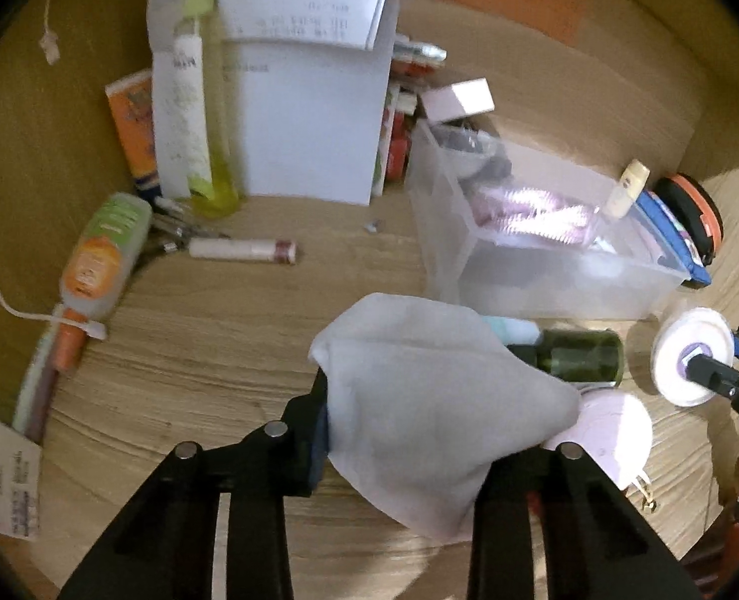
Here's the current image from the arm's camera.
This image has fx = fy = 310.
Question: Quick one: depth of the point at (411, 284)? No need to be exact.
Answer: About 0.21 meters from the camera.

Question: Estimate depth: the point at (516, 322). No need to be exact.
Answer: 0.18 meters, roughly.

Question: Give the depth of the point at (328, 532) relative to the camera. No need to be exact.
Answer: Roughly 0.11 meters.

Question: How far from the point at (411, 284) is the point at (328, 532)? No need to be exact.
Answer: About 0.16 meters apart.

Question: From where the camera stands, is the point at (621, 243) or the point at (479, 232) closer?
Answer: I'd say the point at (479, 232).

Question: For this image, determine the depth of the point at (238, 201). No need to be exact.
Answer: Around 0.25 meters.

